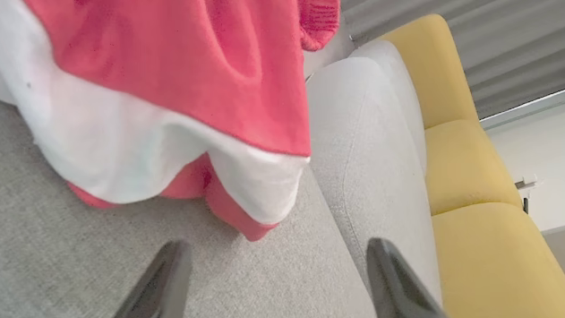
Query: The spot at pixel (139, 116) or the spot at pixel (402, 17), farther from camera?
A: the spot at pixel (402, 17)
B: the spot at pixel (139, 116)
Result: A: the spot at pixel (402, 17)
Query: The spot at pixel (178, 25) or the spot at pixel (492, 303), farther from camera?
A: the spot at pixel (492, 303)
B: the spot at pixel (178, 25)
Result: A: the spot at pixel (492, 303)
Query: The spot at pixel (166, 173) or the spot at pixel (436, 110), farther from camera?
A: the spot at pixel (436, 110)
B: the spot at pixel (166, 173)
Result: A: the spot at pixel (436, 110)
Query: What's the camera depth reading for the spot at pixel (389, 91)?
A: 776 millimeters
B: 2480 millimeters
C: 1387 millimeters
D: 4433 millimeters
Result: C: 1387 millimeters
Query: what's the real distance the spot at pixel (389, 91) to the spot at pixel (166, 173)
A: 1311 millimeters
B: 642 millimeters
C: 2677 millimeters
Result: A: 1311 millimeters
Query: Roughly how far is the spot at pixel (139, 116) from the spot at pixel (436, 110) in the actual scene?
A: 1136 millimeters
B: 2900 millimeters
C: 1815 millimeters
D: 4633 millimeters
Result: B: 2900 millimeters
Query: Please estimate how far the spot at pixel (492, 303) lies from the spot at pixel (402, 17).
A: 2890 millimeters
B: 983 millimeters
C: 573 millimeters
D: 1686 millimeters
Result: A: 2890 millimeters
